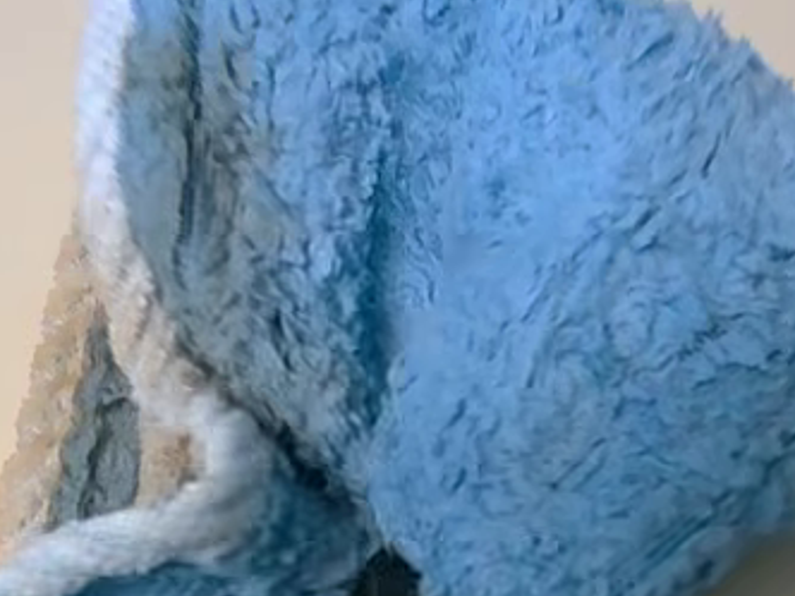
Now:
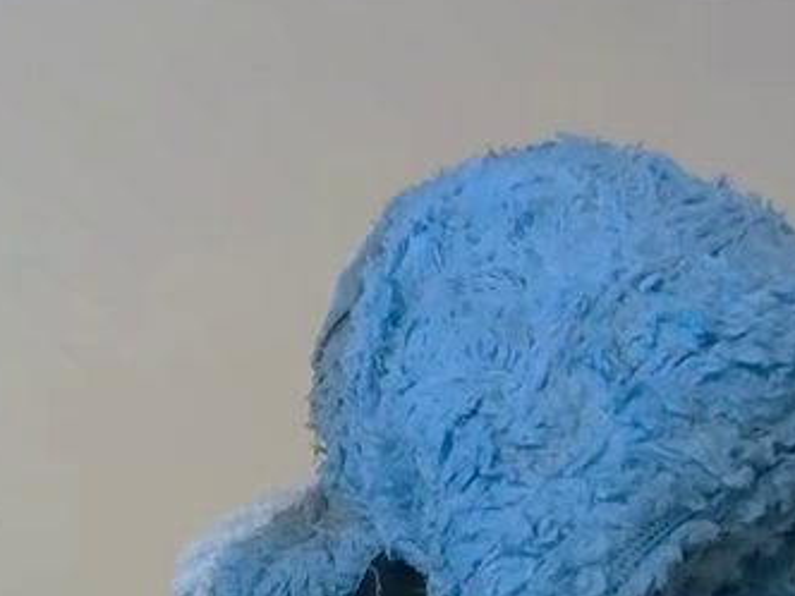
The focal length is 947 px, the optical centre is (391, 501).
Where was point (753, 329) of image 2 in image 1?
moved
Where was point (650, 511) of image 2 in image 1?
moved
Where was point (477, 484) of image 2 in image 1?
moved
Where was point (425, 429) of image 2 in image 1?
moved
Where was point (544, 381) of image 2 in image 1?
moved
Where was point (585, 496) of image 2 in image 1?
moved
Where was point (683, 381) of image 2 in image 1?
moved
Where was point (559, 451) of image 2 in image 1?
moved
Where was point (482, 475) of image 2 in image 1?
moved
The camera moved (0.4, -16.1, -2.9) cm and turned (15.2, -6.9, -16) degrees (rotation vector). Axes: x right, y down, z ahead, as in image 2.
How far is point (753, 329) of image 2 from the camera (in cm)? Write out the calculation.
Match in image 1: it moved, so can't triangulate
Depth ≈ 9.4 cm
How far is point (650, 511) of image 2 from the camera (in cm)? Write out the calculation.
Match in image 1: it moved, so can't triangulate
Depth ≈ 9.1 cm
